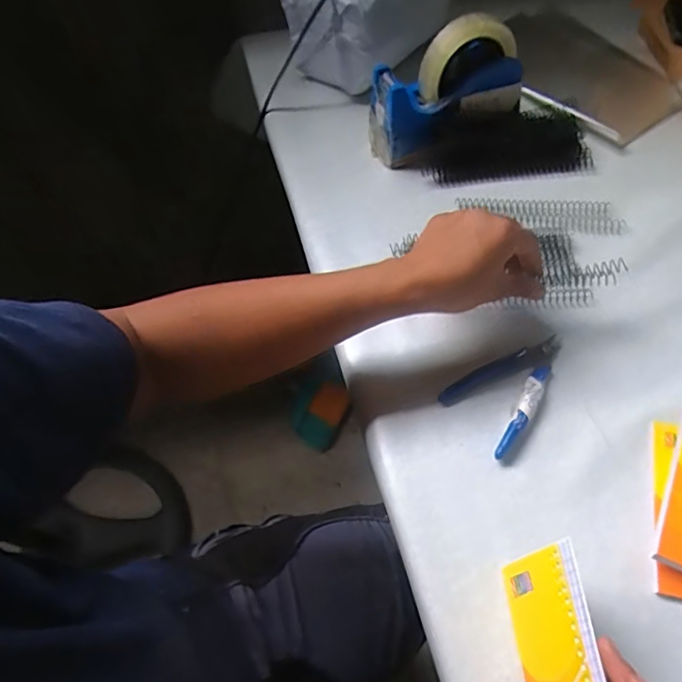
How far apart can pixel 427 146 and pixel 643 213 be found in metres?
0.245

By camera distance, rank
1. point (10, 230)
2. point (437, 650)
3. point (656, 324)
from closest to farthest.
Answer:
point (437, 650)
point (656, 324)
point (10, 230)

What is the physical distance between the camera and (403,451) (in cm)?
40.7

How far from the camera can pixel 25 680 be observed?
196 mm

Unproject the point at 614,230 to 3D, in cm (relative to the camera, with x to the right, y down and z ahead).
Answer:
(27.5, -11.0, 50.9)

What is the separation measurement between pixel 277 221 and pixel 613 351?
92.9 centimetres

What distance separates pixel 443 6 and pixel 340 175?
237 mm

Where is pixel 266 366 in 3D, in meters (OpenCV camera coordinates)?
(-0.053, 0.020, 0.392)

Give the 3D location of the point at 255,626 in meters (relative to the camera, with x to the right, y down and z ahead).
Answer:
(-0.070, 0.242, 0.441)

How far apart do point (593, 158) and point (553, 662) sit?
0.492 meters

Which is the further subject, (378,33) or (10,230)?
(10,230)

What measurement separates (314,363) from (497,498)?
900mm

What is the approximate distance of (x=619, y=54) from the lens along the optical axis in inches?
27.43

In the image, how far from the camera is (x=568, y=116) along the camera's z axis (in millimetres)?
586

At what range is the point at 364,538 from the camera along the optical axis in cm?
53.1

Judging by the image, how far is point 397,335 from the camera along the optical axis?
0.459 meters

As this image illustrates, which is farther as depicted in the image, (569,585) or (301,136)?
(301,136)

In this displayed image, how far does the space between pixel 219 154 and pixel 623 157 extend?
0.781 metres

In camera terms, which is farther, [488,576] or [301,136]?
[301,136]

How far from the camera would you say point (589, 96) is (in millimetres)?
727

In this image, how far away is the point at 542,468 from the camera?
1.272ft

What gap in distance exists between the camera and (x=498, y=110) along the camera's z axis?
0.569 meters

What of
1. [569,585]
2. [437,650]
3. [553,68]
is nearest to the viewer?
[569,585]
